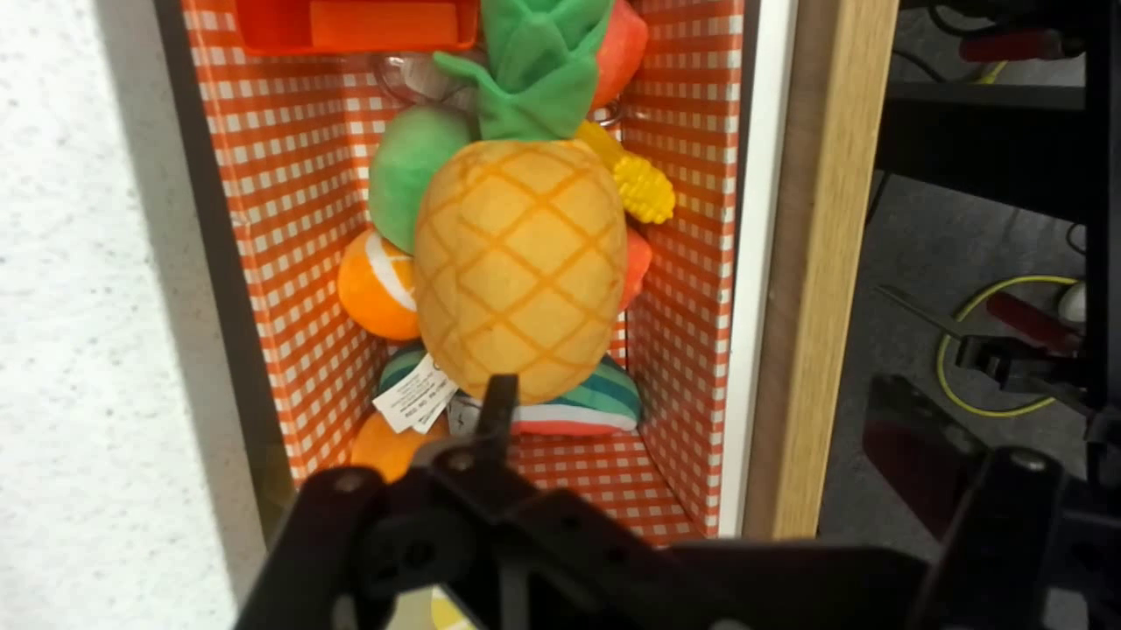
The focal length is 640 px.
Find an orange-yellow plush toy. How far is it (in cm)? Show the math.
Pixel: (375, 269)
Opposite edges: (370, 228), (380, 335)
Span in the image = √((380 - 370)² + (335 - 228)²) = 107 px
Actual span ≈ 4.8 cm
Distance = focal length × actual span / span in the image = 640 × 4.8 / 107 = 28.7 cm
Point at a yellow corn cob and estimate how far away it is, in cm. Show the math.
Pixel: (648, 195)
Opposite edges: (598, 124), (664, 220)
Span in the image = √((664 - 598)² + (220 - 124)²) = 116 px
Actual span ≈ 4.8 cm
Distance = focal length × actual span / span in the image = 640 × 4.8 / 116 = 26.5 cm
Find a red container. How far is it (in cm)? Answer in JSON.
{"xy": [285, 27], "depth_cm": 22.5}
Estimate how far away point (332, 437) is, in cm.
28.2
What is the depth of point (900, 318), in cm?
117.9
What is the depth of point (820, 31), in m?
0.204
